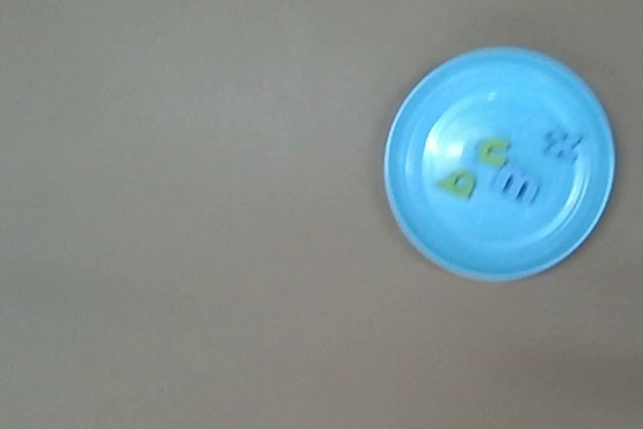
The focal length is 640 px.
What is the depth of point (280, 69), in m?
0.59
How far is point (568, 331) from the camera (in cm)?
59.4
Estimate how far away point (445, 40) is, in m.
0.57
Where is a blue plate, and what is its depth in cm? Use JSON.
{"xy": [498, 162], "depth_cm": 57.2}
